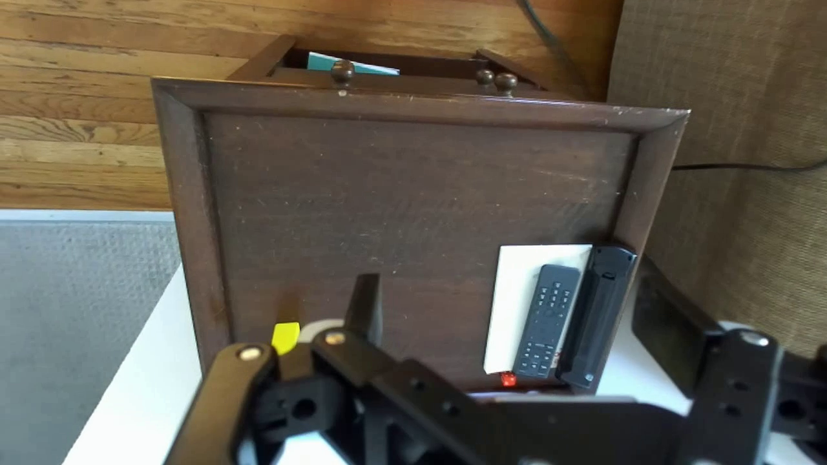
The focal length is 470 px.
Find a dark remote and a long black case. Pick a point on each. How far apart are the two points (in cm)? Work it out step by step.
Dark remote: at (547, 322), depth ≈ 55.5 cm
Long black case: at (598, 316), depth ≈ 53.8 cm
Offset in the image plane ≈ 5.4 cm
Depth offset = 55.5 - 53.8 = 1.7 cm
Distance = √(offset in the image plane² + depth offset²) = √(5.4² + 1.7²) = 5.7 cm
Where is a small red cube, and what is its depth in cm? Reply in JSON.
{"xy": [508, 380], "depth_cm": 60.4}
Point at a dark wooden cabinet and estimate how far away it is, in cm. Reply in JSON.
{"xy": [400, 214], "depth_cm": 49.9}
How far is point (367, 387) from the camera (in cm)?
9.3
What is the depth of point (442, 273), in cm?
53.6
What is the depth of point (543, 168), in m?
0.488
